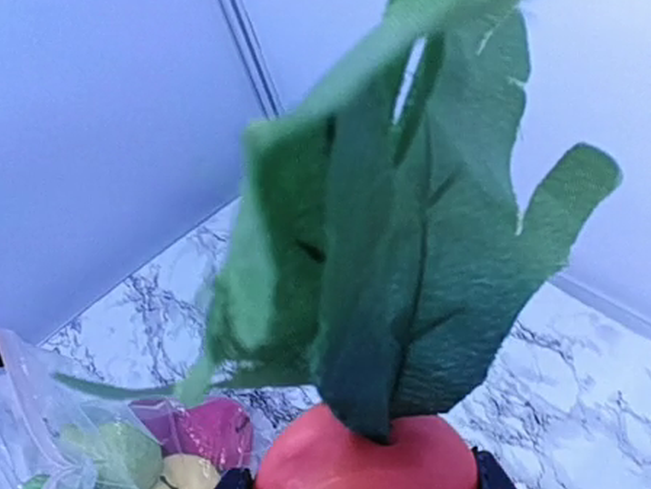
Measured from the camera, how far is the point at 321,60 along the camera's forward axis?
67.7cm

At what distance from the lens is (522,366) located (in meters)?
0.463

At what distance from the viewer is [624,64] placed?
325 mm

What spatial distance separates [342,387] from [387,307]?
15 mm

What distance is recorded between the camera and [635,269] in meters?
0.435

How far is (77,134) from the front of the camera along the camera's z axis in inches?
27.61

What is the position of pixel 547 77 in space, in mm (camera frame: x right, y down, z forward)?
(196, -147, 398)

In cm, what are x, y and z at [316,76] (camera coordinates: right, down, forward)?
(-1.5, -24.8, 71.5)

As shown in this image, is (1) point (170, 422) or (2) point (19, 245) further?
(2) point (19, 245)

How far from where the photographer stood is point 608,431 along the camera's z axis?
15.05 inches

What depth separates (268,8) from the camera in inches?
27.68

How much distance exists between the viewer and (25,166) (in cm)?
66.8

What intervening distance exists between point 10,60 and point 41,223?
26.1 centimetres

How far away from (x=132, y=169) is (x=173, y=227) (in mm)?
134

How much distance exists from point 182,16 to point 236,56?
0.400ft

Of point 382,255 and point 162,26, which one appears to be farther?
point 162,26

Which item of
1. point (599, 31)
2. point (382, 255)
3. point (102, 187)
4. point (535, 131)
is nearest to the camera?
point (382, 255)

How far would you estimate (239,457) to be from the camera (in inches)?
17.43

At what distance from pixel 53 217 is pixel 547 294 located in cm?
71.9

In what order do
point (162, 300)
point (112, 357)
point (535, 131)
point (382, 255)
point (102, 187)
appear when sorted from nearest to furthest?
1. point (382, 255)
2. point (535, 131)
3. point (112, 357)
4. point (162, 300)
5. point (102, 187)

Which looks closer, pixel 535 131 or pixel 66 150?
pixel 535 131

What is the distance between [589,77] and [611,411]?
0.983 feet

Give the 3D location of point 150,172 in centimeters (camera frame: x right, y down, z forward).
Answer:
(-29.4, -11.9, 79.9)
